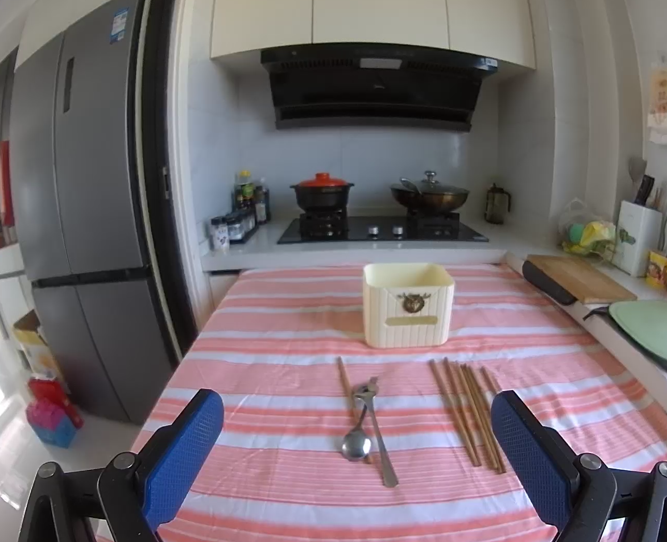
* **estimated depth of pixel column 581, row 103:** 33 inches
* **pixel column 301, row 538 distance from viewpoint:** 10 inches
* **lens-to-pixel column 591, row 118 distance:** 33 inches
